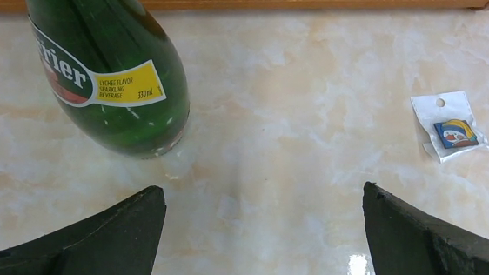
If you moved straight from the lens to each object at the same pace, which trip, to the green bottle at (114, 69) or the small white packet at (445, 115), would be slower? the small white packet
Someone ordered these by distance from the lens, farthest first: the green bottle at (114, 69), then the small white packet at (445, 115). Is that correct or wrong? wrong
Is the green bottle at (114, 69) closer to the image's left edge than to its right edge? yes
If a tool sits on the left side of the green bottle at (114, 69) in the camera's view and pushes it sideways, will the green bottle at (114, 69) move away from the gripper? no
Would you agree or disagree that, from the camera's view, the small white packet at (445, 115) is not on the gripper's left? agree
